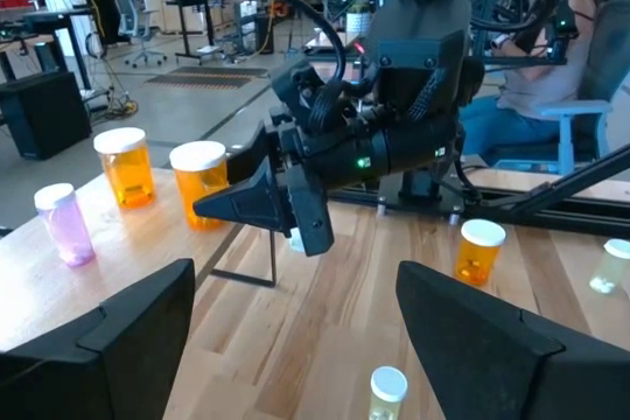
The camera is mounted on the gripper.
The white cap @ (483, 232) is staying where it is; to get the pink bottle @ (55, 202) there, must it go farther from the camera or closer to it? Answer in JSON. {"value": "farther"}
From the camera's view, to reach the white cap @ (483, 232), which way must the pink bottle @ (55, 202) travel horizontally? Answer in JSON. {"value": "right"}
